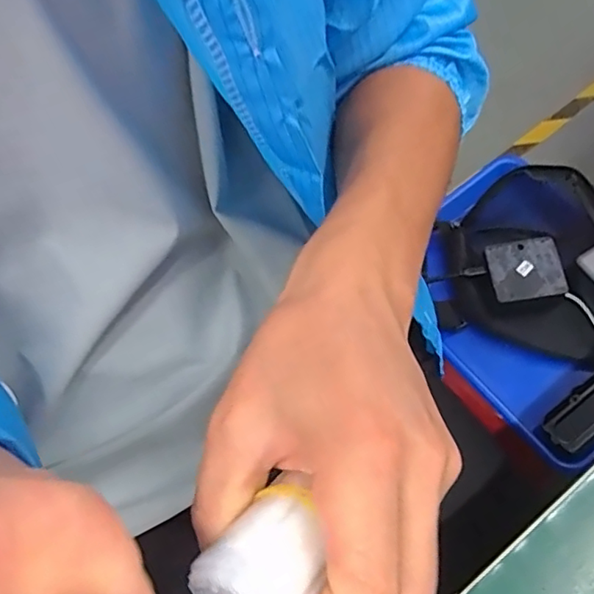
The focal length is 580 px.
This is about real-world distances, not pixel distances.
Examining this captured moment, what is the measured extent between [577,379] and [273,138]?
477 millimetres

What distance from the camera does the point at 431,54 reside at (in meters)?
0.346

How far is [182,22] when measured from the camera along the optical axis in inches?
8.79

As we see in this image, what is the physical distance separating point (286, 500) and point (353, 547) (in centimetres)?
3.4

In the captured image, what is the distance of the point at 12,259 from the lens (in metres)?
0.300

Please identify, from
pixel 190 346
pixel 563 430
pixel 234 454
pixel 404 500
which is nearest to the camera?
pixel 404 500

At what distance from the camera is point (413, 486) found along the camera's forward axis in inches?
6.69

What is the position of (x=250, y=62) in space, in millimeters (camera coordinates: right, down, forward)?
(-14, -81, 231)

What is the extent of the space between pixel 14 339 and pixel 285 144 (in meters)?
0.180

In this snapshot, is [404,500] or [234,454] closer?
[404,500]

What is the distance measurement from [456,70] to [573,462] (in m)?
0.382

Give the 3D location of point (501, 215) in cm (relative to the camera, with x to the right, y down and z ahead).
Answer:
(25.9, -9.8, 72.6)

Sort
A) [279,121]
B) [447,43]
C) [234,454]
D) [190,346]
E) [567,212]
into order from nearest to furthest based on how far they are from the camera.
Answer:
[234,454] → [279,121] → [447,43] → [190,346] → [567,212]

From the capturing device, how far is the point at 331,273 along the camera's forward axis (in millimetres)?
229

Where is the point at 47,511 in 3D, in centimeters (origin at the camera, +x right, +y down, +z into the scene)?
(-6.8, 6.0, 16.3)

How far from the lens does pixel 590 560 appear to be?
8.68 inches

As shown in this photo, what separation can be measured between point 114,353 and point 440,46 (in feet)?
0.837

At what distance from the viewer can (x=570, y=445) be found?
21.21 inches

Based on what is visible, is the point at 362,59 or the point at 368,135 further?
the point at 362,59

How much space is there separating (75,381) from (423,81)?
0.846 ft

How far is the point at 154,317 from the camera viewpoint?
0.367 meters

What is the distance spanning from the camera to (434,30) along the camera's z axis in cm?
33.5

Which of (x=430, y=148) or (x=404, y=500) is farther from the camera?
(x=430, y=148)
